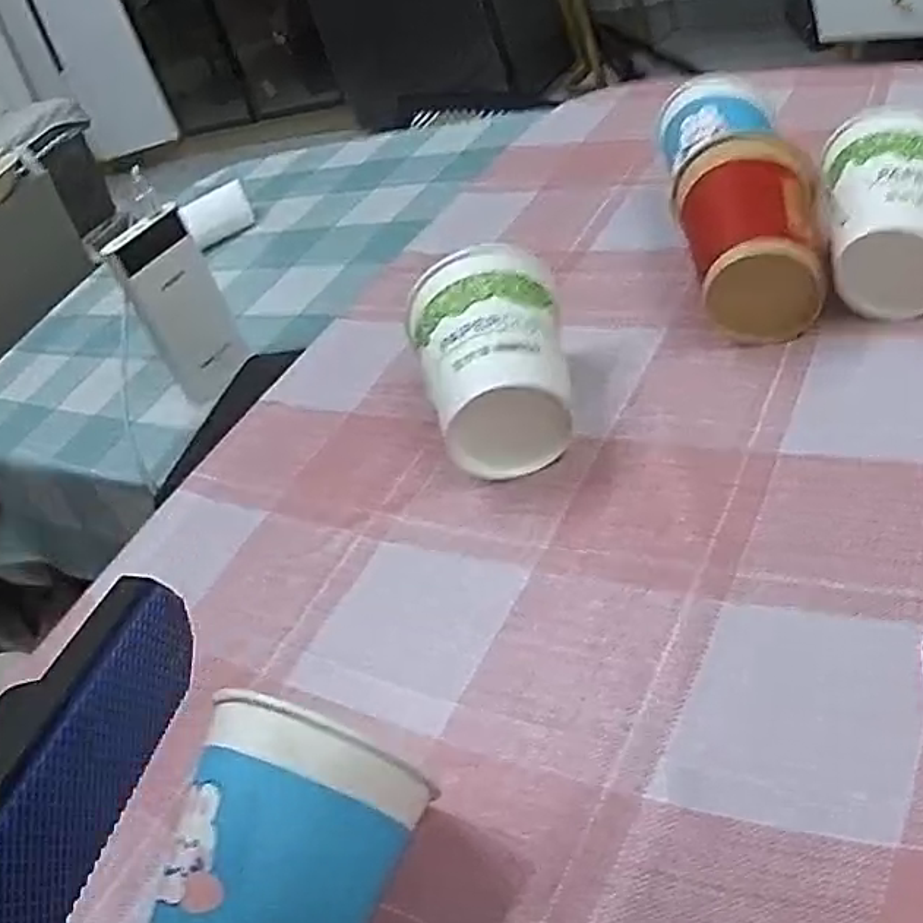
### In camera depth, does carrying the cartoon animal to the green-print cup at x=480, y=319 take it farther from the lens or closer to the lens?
farther

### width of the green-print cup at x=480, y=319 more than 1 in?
Yes

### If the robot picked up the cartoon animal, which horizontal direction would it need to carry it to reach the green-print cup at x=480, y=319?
right

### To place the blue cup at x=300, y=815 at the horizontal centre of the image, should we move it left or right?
right

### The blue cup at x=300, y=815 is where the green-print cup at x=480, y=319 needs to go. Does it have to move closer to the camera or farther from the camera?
closer

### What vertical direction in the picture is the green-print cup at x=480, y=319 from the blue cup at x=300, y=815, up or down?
up

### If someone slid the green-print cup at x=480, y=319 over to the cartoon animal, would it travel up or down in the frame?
down

